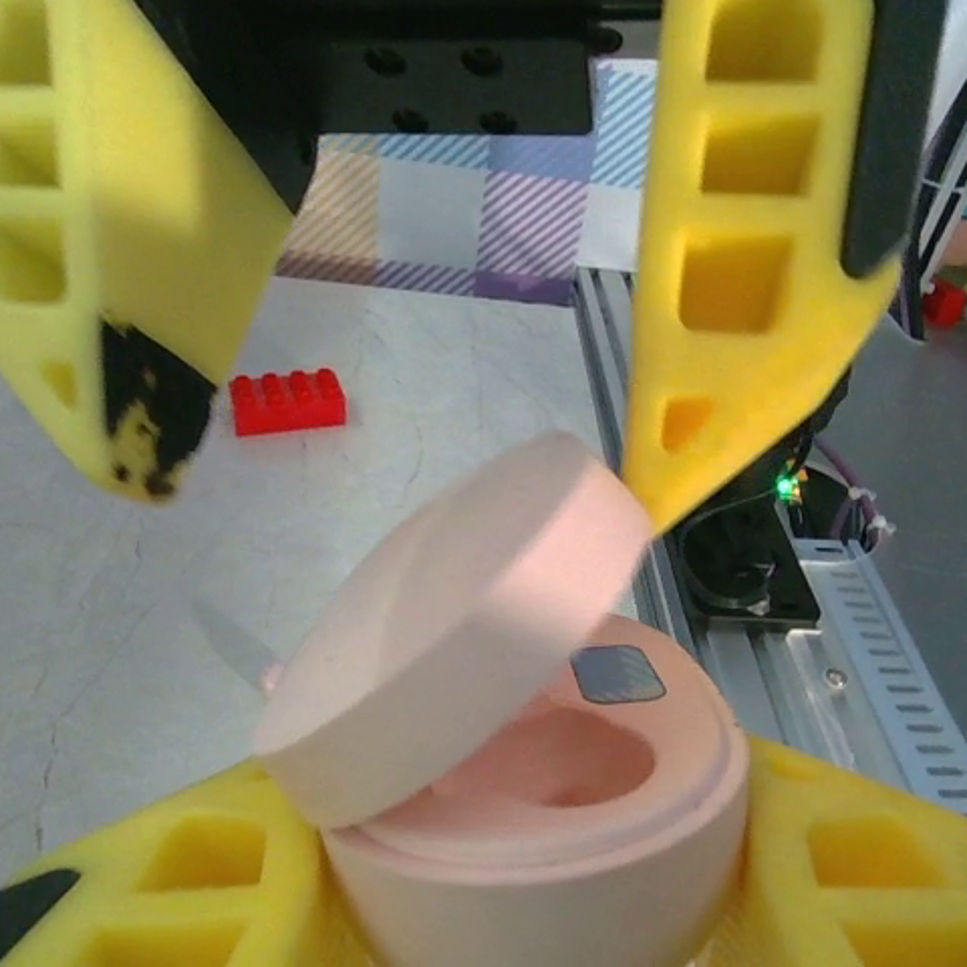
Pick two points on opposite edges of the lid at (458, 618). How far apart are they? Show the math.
Actual span ≈ 3.7 cm
Edge pixels: (287, 790), (607, 469)
Span in the image = √((607 - 287)² + (790 - 469)²) = 453 px
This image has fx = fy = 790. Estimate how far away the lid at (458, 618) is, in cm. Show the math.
Distance = focal length · actual span / span in the image = 790 · 3.7 / 453 = 6.5 cm
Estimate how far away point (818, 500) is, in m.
0.493
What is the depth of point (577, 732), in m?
0.072
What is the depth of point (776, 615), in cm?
40.0
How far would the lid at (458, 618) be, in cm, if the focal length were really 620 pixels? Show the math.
Distance = focal length · actual span / span in the image = 620 · 3.7 / 453 = 5.1 cm
